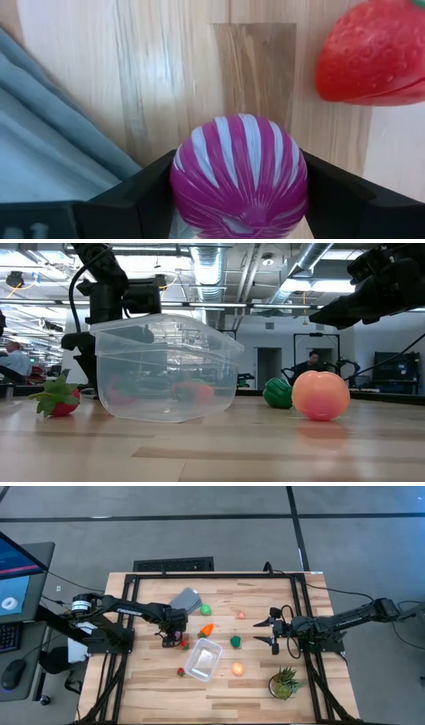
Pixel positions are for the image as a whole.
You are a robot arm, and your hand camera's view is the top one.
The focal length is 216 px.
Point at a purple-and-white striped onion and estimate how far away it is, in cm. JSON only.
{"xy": [239, 176], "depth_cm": 7.2}
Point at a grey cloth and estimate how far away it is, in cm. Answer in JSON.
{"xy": [46, 153], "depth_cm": 9.4}
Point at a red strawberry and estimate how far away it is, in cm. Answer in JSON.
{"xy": [372, 56], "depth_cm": 7.5}
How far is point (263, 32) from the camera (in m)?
0.104
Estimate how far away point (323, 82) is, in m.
0.093
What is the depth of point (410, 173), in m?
0.121
